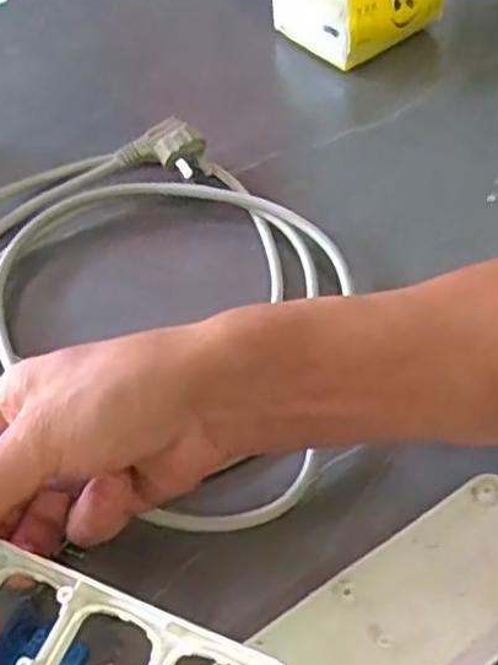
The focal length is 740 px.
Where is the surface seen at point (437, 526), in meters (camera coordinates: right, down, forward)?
(0.088, 0.090, 0.338)

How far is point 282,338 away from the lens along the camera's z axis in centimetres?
29.4

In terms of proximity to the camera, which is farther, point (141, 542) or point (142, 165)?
point (142, 165)

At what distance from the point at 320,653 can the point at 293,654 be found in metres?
0.01

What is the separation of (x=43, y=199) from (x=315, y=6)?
0.26 m

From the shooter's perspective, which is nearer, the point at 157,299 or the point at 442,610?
the point at 442,610

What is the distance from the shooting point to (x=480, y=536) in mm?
336

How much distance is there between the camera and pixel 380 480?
35.3 centimetres

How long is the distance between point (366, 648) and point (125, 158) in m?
0.34

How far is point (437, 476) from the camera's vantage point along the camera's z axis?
0.35 metres

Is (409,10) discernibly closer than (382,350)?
No

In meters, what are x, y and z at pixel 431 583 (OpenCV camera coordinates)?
(0.081, 0.111, 0.323)

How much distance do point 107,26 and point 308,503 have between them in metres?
0.52

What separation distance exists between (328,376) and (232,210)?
8.56 inches

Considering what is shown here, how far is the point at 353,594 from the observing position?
0.32 metres

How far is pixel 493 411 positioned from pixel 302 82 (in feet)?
1.33

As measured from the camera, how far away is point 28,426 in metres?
0.29

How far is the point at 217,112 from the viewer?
26.04 inches

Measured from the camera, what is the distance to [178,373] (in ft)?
0.93

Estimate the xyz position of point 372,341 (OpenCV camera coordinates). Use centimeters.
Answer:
(5.0, 0.4, 29.8)

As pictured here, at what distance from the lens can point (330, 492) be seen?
35.2 cm

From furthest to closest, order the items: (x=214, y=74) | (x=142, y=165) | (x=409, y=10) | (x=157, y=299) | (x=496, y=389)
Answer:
(x=214, y=74), (x=409, y=10), (x=142, y=165), (x=157, y=299), (x=496, y=389)

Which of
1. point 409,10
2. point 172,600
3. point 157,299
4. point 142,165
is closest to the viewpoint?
point 172,600
